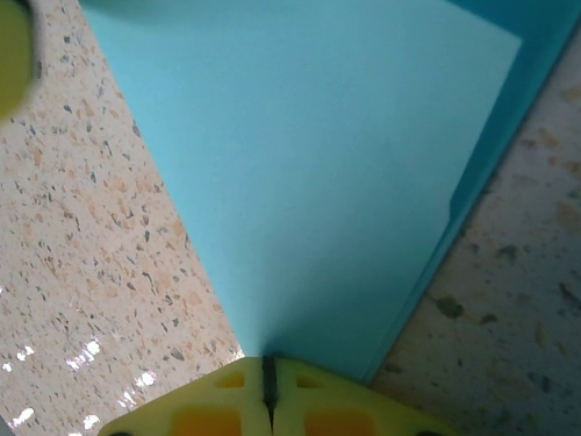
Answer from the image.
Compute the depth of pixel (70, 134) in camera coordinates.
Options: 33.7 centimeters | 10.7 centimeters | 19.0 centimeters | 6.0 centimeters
10.7 centimeters
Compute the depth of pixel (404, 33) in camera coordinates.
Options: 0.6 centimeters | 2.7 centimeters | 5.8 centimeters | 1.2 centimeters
5.8 centimeters
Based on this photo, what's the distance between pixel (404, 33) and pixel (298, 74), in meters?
0.017 meters
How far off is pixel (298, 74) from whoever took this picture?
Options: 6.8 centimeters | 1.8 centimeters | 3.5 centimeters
6.8 centimeters
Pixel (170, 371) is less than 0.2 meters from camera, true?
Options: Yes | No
Yes
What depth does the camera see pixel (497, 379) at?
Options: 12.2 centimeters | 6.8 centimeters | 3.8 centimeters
6.8 centimeters
